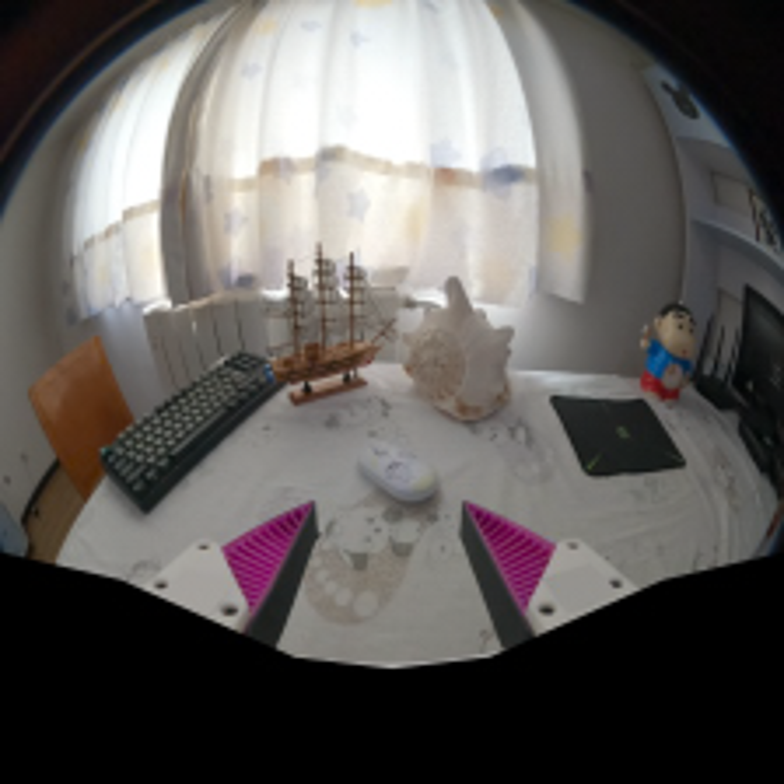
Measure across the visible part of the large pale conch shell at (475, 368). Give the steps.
Physical size ≈ 17.4 cm
Edges: (424, 320), (506, 397)
Size in the image = sqrt((506 - 424)^2 + (397 - 320)^2) = 112 px
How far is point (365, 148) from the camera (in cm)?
54.9
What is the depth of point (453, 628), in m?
0.188
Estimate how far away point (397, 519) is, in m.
0.292
